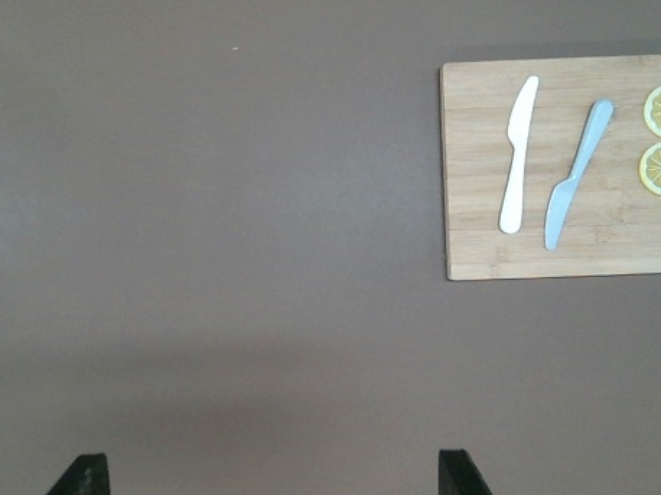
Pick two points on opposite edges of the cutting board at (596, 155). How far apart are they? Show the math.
Actual span ≈ 23.8 cm
Opposite edges: (593, 58), (601, 274)
Span in the image = √((601 - 593)² + (274 - 58)²) = 216 px
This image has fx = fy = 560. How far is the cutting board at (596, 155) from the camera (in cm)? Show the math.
Depth = focal length · actual span / span in the image = 560 · 23.8 / 216 = 61.7 cm
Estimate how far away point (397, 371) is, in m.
0.628
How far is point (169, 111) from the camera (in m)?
0.629
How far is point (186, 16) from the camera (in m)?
0.627
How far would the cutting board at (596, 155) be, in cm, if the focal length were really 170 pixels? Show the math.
Depth = focal length · actual span / span in the image = 170 · 23.8 / 216 = 18.7 cm
